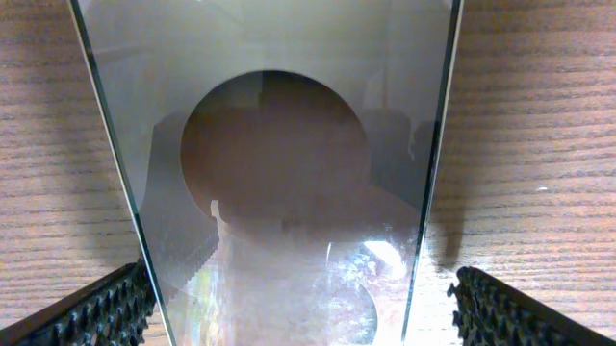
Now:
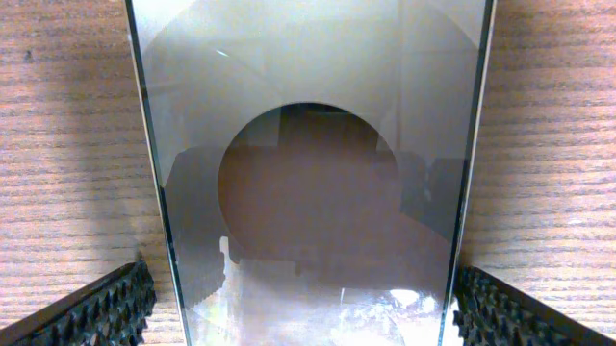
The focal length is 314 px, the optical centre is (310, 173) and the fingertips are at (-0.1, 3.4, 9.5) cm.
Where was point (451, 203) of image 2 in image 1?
[420, 173]
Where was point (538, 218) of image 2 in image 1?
[507, 186]
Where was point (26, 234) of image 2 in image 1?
[9, 209]
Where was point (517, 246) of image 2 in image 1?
[486, 213]
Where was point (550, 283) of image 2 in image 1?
[515, 246]
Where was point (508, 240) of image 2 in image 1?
[478, 208]
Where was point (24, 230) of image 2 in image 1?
[7, 205]
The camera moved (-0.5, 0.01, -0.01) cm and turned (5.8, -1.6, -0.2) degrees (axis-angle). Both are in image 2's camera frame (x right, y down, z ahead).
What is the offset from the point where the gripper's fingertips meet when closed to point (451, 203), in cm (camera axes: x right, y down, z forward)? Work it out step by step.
In image 1: (420, 173)
Lens distortion: small
With the camera's turn undone = (420, 173) rotated by (-5.8, 1.6, 0.2) degrees = (431, 205)
Parallax in x = 431 - 451 = -20 px
Pixels from centre = 431 - 310 = 121 px
Depth = (focal length * move right - pixels from centre * move ahead) / parallax = (314 * (-0.5) - 121 * (-0.01)) / (-20) = (-157 - (-1.21)) / (-20) = -155.79 / (-20) = 7.8 cm
Right of the camera = (x - centre x) * depth / focal length = (451 - 310) * 7.8 / 314 = 3.5 cm
Down from the camera = (y - centre y) * depth / focal length = (203 - 173) * 7.8 / 314 = 0.7 cm
From the fingertips = (right, down, depth) - fingertips = (3.5, 0.7, 7.8) - (-0.1, 3.4, 9.5) = (3.6, -2.7, -1.7) cm
Would closing now pinch that exact spot? no
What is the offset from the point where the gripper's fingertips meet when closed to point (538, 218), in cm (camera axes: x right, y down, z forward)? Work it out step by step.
In image 1: (507, 186)
Lens distortion: small
With the camera's turn undone = (507, 186) rotated by (-5.8, 1.6, 0.2) degrees = (521, 219)
Parallax in x = 521 - 538 = -17 px
Pixels from centre = 521 - 310 = 211 px
Depth = (focal length * move right - pixels from centre * move ahead) / parallax = (314 * (-0.5) - 211 * (-0.01)) / (-17) = (-157 - (-2.11)) / (-17) = -154.89 / (-17) = 9.1 cm
Right of the camera = (x - centre x) * depth / focal length = (538 - 310) * 9.1 / 314 = 6.6 cm
Down from the camera = (y - centre y) * depth / focal length = (218 - 173) * 9.1 / 314 = 1.3 cm
From the fingertips = (right, down, depth) - fingertips = (6.6, 1.3, 9.1) - (-0.1, 3.4, 9.5) = (6.7, -2.1, -0.4) cm
Would closing now pinch that exact spot? no
